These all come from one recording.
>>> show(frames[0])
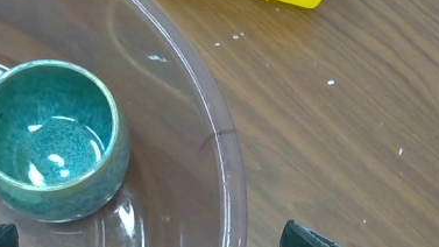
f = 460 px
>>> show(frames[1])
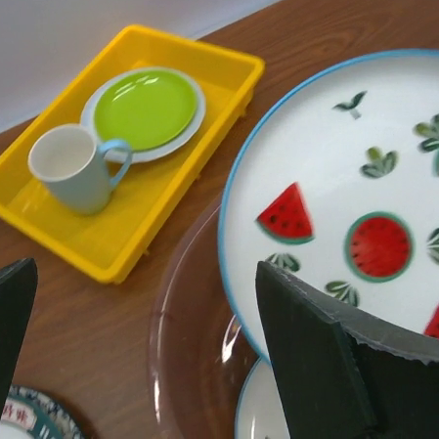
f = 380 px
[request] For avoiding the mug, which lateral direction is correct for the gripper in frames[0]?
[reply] Right.
